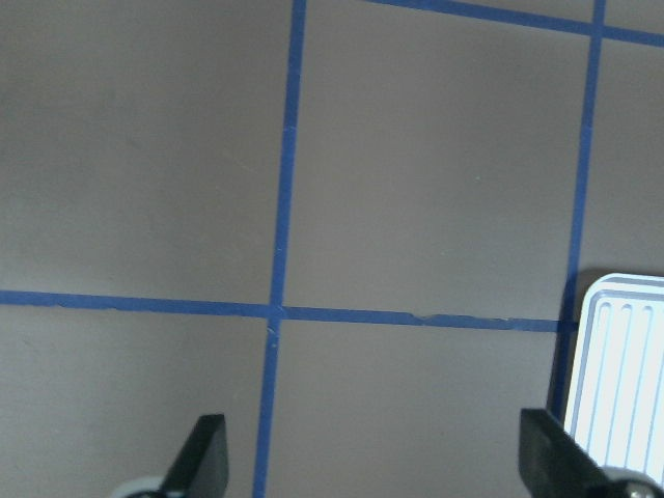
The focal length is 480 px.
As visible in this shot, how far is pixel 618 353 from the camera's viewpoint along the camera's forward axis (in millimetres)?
406

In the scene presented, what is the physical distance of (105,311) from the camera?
34.6cm

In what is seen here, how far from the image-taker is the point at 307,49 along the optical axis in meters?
0.351

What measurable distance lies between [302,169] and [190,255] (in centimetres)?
10.3

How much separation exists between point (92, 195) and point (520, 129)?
32.4cm

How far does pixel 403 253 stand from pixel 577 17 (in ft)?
0.762

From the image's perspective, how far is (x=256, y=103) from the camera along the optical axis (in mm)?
349

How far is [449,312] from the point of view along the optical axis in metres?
0.384

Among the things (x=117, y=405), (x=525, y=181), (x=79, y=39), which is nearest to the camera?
(x=79, y=39)

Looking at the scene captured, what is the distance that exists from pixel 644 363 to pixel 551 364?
0.086 metres

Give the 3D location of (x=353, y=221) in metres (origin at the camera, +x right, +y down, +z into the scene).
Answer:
(0.014, -0.021, 0.367)

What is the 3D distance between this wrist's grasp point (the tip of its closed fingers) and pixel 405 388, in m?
0.234

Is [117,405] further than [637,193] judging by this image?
No

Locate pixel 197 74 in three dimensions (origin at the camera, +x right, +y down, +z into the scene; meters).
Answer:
(-0.097, -0.124, 0.341)

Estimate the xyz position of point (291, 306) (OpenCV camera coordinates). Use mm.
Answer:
(-33, 44, 365)

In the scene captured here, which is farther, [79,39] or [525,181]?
[525,181]

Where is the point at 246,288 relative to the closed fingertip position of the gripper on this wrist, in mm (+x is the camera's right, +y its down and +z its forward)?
(-77, -28, 199)

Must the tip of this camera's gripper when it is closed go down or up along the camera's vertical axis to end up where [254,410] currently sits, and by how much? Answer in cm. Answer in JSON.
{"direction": "down", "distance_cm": 6.5}

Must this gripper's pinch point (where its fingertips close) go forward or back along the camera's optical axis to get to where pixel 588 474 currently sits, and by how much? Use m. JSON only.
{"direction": "back", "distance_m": 0.050}

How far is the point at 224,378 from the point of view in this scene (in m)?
0.362

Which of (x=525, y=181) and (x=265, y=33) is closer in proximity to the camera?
(x=265, y=33)

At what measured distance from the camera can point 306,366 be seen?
1.216 ft

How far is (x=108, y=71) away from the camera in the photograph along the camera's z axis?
0.333 m

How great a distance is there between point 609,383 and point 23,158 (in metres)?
0.486

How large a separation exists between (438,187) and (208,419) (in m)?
0.279

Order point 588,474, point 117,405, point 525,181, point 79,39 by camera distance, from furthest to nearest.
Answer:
point 525,181, point 117,405, point 79,39, point 588,474

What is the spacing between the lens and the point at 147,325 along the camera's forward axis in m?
0.351
